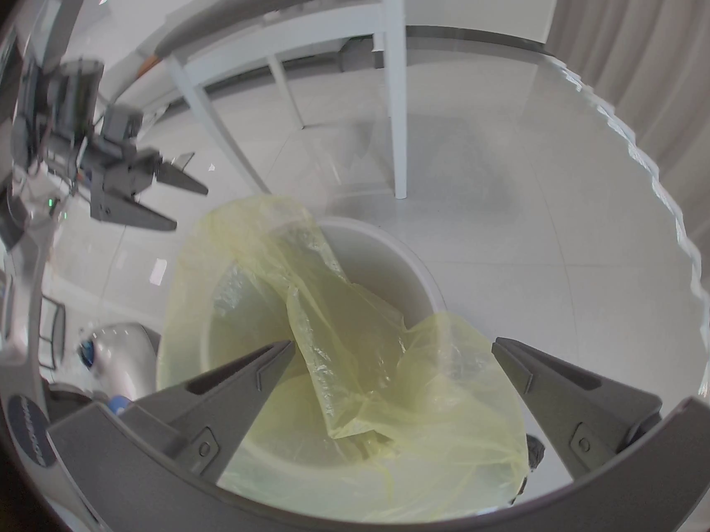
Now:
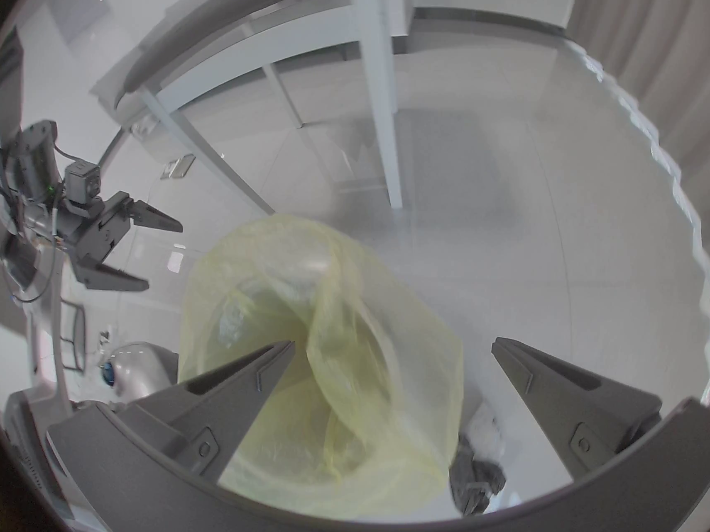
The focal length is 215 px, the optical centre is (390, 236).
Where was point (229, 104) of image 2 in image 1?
[228, 107]
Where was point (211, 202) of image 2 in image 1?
[210, 195]
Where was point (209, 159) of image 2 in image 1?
[224, 139]
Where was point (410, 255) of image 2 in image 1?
[414, 240]
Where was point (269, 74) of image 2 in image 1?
[277, 76]
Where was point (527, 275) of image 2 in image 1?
[524, 256]
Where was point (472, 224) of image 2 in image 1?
[471, 211]
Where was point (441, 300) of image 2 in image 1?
[447, 280]
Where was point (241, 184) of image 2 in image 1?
[249, 169]
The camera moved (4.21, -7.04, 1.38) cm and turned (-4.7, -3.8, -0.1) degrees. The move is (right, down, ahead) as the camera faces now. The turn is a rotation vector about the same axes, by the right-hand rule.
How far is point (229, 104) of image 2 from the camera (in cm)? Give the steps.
Match in image 1: (228, 107)
Lens distortion: too large to triangulate
Depth ≈ 92.9 cm
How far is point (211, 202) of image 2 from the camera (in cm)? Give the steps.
Match in image 1: (210, 195)
Lens distortion: too large to triangulate
Depth ≈ 59.9 cm
